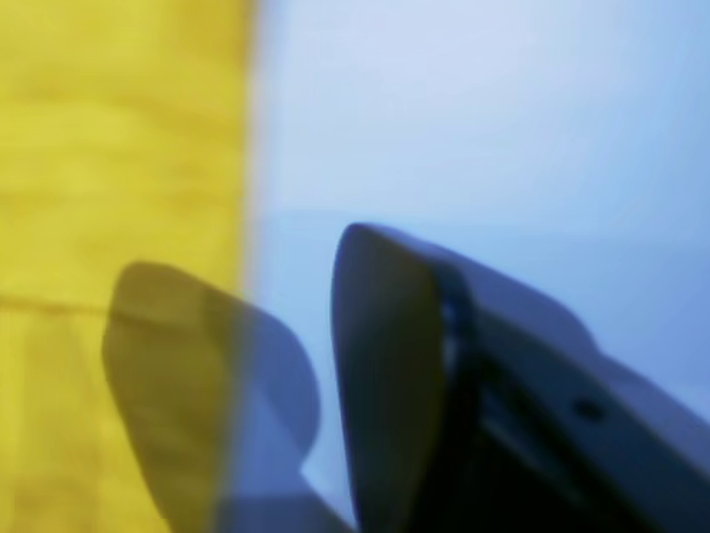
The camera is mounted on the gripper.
Operator: How far back from the lens is the spot at [299, 430]? Give it in inches. A rough figure will do. Reply in plain English.
Robot: Around 5 inches.
Operator: How far does the spot at [388, 35] sit from the spot at [83, 453]? Give it in inches. A rough figure will do. Reply in plain English.
Robot: I'd say 4 inches.
Operator: how far away is the spot at [83, 453] from the camera in this shot
Give it in inches. A rough figure will do. Reply in plain English.
Robot: It's about 6 inches away.
Operator: From where the camera is, is the spot at [82, 250] the more distant one compared to the spot at [388, 35]? True or false?
Robot: true
Operator: Find the distance between the spot at [606, 111] and the camera. Give it in inches. A rough figure will do. Reply in plain English.
Robot: The depth is 5 inches.
Operator: What's the 3D distance the spot at [606, 111] to the spot at [173, 251]? Give it in inches. A rough figure will do. Reply in plain English.
Robot: Just about 3 inches.
Operator: What distance is the spot at [173, 251] from the camera at? Give it in inches. A rough figure will do. Reply in plain English.
Robot: 5 inches from the camera.
Operator: Measure the spot at [299, 430] to the spot at [82, 250], straight line. Give it in inches. A rough figure will do. Reply in plain English.
Robot: The distance is about 2 inches.
